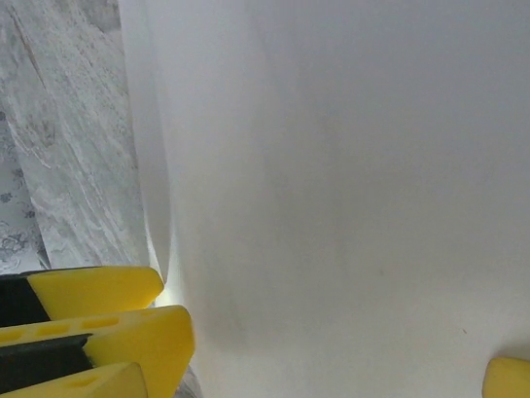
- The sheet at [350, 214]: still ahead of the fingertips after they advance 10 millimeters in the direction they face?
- yep
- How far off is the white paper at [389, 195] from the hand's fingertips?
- approximately 49 millimeters
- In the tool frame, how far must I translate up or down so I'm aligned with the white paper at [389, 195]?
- up 40 millimeters
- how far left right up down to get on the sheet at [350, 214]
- right 10 millimeters and up 31 millimeters
